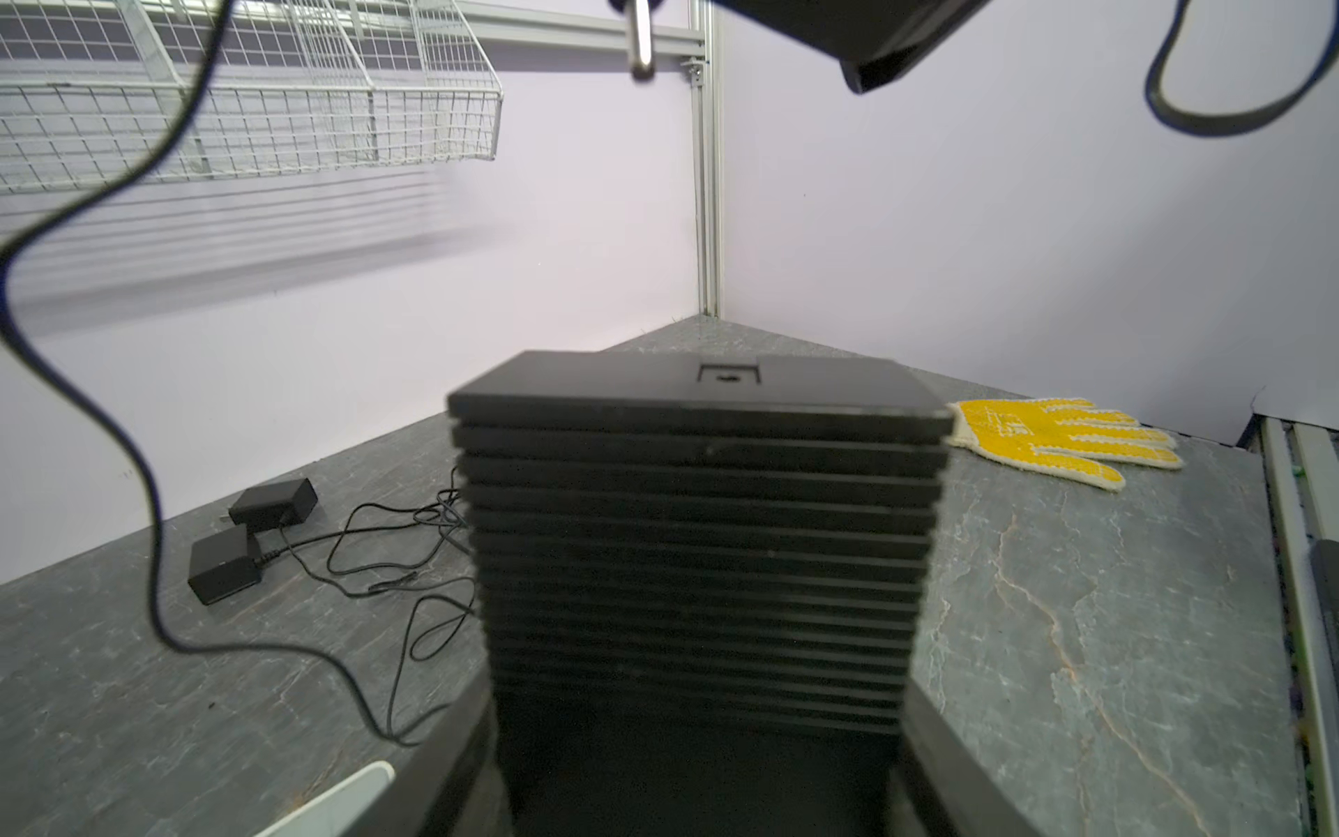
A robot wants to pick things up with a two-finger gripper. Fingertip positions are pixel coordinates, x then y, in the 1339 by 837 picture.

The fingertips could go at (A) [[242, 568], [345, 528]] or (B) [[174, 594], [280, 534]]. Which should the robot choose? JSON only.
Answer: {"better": "B", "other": "finger_hits_object"}

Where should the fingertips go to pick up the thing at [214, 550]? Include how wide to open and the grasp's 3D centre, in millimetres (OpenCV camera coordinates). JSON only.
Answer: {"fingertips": [[182, 596], [293, 538]], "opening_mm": 69, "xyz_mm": [-342, 113, 369]}

